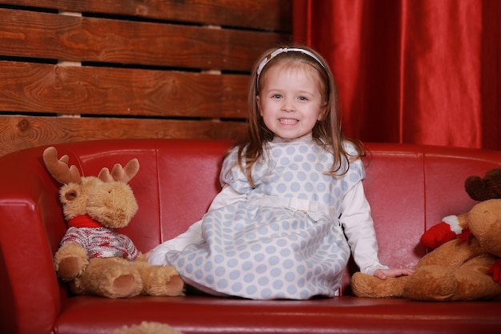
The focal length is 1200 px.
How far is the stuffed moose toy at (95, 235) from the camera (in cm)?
209.2
